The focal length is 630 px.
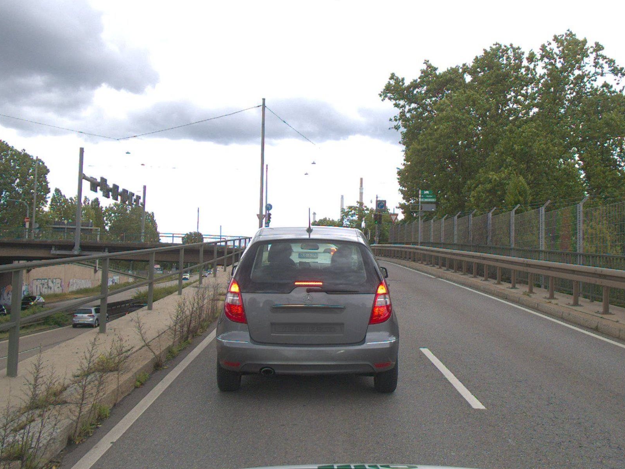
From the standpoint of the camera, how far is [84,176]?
55.6m

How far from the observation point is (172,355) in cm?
764

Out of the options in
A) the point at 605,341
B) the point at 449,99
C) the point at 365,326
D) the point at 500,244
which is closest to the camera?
the point at 365,326

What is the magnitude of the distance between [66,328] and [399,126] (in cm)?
2819

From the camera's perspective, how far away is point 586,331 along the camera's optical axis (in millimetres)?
10193

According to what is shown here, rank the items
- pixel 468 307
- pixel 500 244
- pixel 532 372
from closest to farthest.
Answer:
pixel 532 372 < pixel 468 307 < pixel 500 244

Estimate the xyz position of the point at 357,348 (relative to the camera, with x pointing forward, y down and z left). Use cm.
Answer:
(562, 97, -40)

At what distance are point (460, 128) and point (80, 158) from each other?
35.1m

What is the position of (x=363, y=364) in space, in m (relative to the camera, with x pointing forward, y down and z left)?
(5.64, 1.11, -0.46)

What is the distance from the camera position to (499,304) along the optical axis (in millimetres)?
13965

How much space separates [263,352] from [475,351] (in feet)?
12.6

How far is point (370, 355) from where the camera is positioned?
221 inches

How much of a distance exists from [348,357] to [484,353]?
3.25 metres

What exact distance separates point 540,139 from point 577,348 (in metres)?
28.7

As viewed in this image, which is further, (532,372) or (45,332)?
(45,332)

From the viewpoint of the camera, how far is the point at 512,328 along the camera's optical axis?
10.4 meters

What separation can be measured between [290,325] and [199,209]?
5158 centimetres

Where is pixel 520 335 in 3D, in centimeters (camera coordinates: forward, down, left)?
(973, 150, -325)

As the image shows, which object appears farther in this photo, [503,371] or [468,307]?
[468,307]

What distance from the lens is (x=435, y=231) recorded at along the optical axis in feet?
104

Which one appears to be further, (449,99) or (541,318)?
(449,99)

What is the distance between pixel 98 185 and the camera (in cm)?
6002

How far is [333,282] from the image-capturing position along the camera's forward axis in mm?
5718
